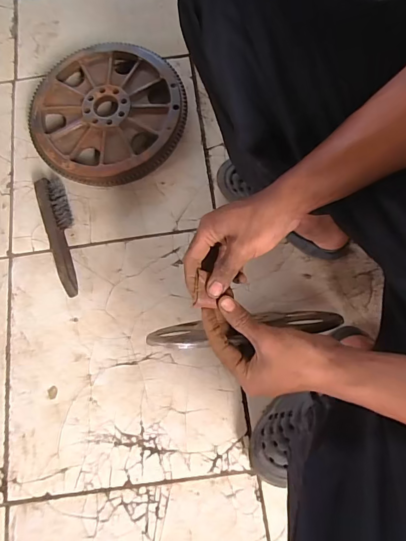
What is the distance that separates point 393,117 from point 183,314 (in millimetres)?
483

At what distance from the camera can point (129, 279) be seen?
0.720 metres

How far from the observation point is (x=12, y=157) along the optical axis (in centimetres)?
75.4

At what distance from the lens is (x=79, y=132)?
2.366 feet

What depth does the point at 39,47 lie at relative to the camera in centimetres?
78.0

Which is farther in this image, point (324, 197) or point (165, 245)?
point (165, 245)

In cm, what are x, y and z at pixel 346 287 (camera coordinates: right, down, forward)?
(25.9, 2.4, 71.5)

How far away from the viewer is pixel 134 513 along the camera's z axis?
2.221 ft

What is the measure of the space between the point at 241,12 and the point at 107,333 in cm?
56.3

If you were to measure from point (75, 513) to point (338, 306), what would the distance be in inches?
21.68

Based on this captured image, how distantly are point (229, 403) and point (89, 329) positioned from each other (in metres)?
0.278

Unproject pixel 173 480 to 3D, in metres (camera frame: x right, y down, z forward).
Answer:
(-0.051, 0.331, 0.681)

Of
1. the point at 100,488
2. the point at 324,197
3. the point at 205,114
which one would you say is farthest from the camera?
the point at 205,114

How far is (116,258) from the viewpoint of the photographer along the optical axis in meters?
0.724

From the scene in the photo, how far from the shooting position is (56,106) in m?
0.725

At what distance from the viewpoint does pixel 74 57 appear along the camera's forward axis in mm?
728

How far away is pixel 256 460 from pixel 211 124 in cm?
60.8

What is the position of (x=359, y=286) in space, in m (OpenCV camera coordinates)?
(0.283, 0.022, 0.714)

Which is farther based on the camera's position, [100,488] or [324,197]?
[100,488]

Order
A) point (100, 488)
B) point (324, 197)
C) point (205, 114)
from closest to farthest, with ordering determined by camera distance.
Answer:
1. point (324, 197)
2. point (100, 488)
3. point (205, 114)

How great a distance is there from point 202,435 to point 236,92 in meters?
0.551

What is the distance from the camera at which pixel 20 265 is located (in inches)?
28.45

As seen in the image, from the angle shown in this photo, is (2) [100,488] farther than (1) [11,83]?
No
